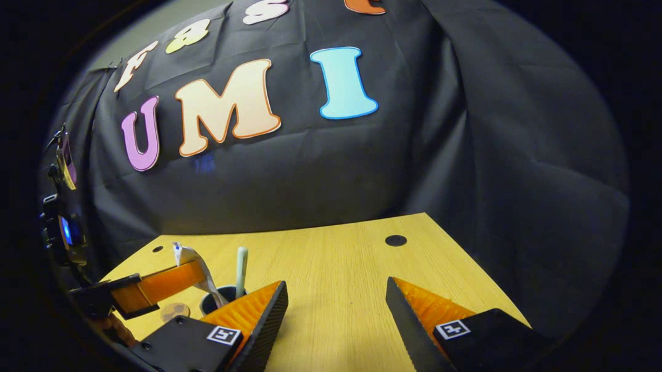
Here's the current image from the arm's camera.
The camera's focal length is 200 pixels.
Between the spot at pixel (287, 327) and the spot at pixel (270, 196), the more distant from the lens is the spot at pixel (270, 196).
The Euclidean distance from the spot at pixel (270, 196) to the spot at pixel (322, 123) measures twenty-nine centimetres.
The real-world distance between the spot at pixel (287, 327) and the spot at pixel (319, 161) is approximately forty-six centimetres.
